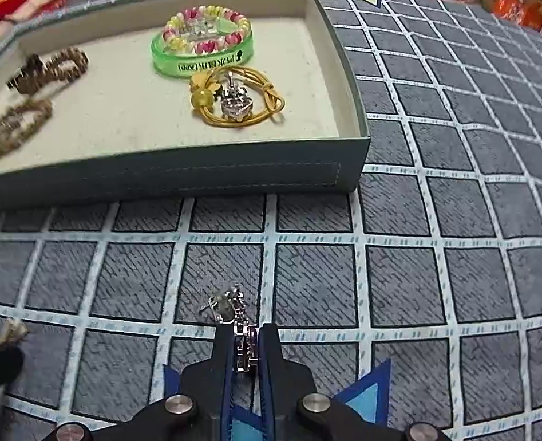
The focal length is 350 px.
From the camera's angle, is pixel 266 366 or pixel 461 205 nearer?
pixel 266 366

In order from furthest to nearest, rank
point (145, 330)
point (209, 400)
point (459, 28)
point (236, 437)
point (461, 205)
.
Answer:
point (459, 28), point (461, 205), point (145, 330), point (236, 437), point (209, 400)

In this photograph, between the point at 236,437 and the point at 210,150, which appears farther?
the point at 210,150

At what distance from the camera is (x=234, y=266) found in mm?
146

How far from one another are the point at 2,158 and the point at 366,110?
9.50 inches

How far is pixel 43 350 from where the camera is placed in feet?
0.401

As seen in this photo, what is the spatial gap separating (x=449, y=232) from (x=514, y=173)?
0.076 metres

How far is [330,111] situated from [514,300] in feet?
0.470

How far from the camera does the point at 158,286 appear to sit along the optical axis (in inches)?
5.53

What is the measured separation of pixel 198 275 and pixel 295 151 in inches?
2.54

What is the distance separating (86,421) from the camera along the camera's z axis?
107 mm

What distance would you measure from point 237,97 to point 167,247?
10.0 centimetres

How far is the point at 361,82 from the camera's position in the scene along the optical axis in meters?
0.221

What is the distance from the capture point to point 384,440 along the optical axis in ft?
0.206

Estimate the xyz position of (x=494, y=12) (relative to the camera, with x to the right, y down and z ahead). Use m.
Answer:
(1.451, -1.348, 1.624)

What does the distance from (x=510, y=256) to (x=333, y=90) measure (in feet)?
0.446

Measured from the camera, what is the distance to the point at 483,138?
0.635 feet

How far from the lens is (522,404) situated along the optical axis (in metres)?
0.108

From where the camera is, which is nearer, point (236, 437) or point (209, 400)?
point (209, 400)

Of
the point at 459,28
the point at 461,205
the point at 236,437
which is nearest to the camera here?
the point at 236,437

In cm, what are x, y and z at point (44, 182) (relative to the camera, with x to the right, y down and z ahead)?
(-10.9, -2.1, 14.5)

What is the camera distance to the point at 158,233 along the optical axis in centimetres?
15.6

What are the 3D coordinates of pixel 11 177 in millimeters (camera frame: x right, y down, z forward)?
(-126, -24, 138)
